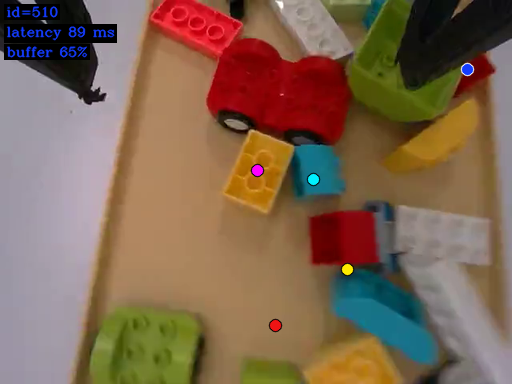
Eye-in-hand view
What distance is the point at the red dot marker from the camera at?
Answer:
About 20.4 cm
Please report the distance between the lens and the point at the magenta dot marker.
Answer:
About 20.1 cm
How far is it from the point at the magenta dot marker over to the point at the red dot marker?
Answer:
About 10.2 cm
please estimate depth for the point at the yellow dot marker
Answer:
About 20.7 cm
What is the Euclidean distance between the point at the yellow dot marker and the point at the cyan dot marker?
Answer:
About 6.6 cm
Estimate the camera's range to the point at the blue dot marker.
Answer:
About 22.4 cm
